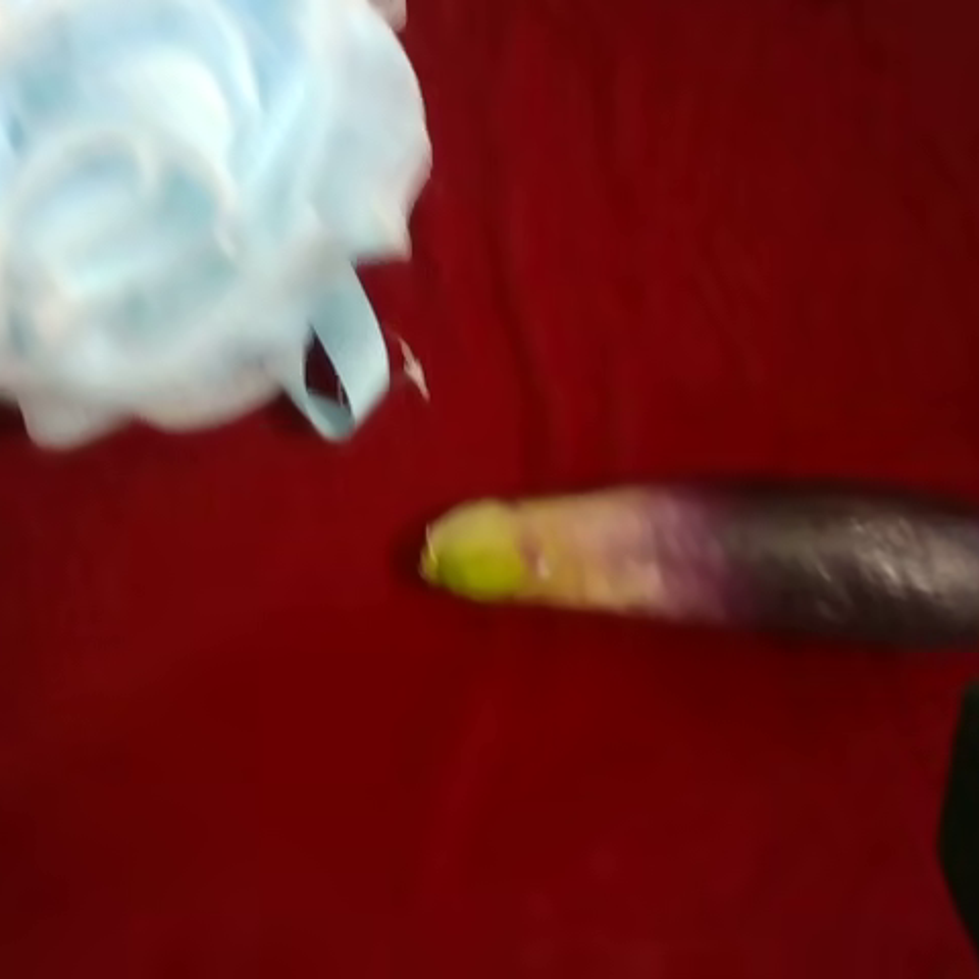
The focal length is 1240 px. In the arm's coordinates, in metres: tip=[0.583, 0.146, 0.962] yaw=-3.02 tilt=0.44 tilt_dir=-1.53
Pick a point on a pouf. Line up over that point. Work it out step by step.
Pouf: at (66, 204)
Going straight down, the gripper lands at: (378, 616)
Gap right in the picture ≈ -0.061 m
Gap up in the picture ≈ 0.088 m
Picture right, in the arm's axes = (cos(yaw), sin(yaw)) = (cos(-3.02), sin(-3.02)) = (-0.993, -0.121)
Picture up, in the arm's axes = (-sin(yaw), cos(yaw)) = (0.121, -0.993)
Move = gap right × picture right + gap up × picture up = -0.061 × (-0.993, -0.121) + 0.088 × (0.121, -0.993) = (0.071, -0.080) m
Goal = tip + move = (0.583, 0.146) + (0.071, -0.080) = (0.654, 0.066) m
Distance to move = √(0.071² + (-0.080)²) = 0.107 m
Lined up to begin with (within 0.02 m)? 0.107 ≥ 0.02, so no
